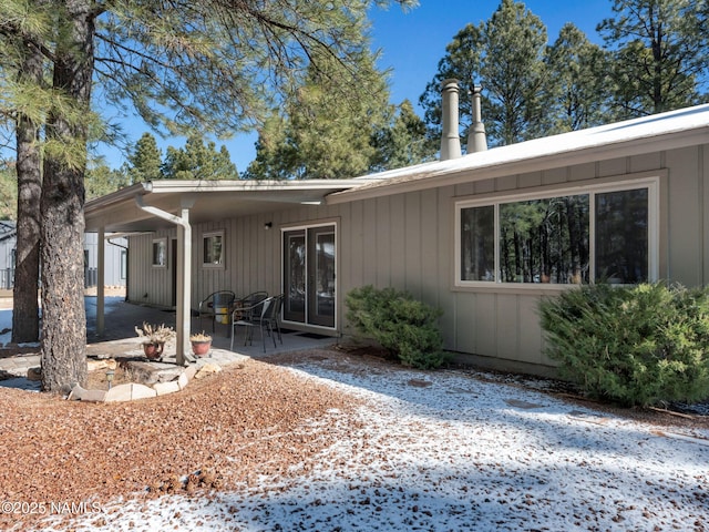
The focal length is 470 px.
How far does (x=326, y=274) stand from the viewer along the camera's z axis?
759cm

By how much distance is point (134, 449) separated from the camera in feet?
9.86

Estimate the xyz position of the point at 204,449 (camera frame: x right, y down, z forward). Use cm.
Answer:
(-96, 118, 298)

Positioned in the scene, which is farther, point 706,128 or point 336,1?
point 336,1

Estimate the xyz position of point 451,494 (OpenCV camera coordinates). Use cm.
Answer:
(49, 117, 237)

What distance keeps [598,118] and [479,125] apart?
349 inches

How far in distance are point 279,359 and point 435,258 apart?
7.62 feet

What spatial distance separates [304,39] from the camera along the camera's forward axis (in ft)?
16.2

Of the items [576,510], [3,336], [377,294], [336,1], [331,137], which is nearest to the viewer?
[576,510]

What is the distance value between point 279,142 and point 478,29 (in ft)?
44.7

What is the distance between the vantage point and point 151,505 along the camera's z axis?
2.30 meters

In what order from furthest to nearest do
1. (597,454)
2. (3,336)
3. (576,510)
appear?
(3,336)
(597,454)
(576,510)

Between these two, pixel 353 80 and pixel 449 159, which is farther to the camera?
pixel 449 159

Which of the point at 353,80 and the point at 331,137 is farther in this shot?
the point at 331,137

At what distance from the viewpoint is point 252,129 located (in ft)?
18.6

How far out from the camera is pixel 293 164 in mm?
17781

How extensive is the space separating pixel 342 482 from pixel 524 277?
11.0 feet

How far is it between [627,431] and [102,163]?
5118mm

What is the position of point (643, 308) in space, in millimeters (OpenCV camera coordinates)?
(2225, 329, 3586)

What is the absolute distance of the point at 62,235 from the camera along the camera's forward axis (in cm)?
432

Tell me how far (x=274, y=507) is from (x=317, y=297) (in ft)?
18.2

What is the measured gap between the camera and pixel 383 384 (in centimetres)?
468

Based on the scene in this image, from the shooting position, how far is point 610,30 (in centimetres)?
1534
